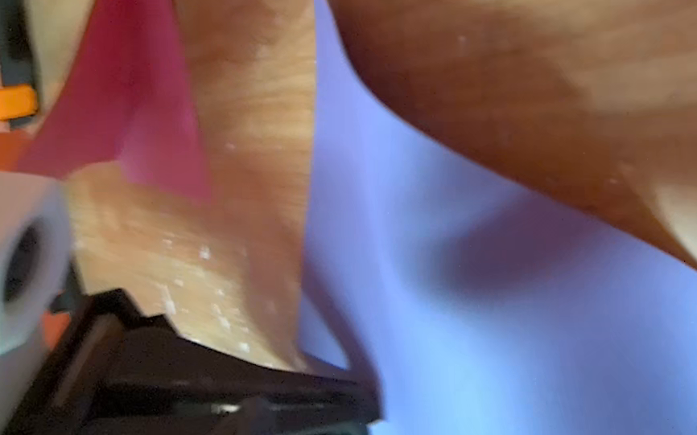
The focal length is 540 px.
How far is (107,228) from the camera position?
1.662 ft

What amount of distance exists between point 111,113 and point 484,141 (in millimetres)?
278

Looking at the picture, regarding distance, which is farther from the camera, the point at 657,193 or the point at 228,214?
the point at 228,214

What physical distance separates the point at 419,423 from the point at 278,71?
4.55 inches

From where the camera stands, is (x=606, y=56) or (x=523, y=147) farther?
(x=523, y=147)

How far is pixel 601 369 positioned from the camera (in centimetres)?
11.0

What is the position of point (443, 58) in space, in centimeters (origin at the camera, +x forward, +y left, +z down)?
(12.4, -2.2, -3.5)

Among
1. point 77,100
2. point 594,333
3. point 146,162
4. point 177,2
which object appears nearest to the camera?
point 594,333

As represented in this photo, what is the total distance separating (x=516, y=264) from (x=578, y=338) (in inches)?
0.78

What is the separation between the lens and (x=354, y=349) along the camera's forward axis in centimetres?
20.0

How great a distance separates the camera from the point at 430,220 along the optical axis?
0.463 feet

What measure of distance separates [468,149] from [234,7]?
124mm

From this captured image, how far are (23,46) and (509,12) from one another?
1.984 ft

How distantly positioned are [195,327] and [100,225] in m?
0.21

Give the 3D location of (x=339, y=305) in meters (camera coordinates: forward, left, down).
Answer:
(0.201, 0.001, 0.027)

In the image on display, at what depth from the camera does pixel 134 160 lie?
381mm

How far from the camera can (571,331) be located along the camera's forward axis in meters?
0.11

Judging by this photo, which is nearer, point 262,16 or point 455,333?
point 455,333

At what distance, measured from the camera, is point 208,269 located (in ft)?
1.02

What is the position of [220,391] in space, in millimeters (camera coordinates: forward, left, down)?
(197, 36, 49)

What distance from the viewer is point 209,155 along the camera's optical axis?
27.0 centimetres

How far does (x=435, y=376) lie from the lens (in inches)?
6.19

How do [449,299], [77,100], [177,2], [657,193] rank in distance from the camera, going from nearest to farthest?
[657,193] < [449,299] < [177,2] < [77,100]
